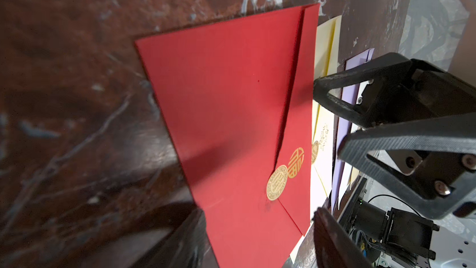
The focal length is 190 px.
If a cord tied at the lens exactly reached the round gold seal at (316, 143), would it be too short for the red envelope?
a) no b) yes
a) no
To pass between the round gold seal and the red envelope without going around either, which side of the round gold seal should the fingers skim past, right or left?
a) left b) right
a) left
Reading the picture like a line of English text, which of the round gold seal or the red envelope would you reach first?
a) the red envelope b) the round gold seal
a) the red envelope
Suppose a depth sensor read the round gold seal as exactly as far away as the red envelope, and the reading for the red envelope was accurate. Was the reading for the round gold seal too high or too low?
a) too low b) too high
a) too low
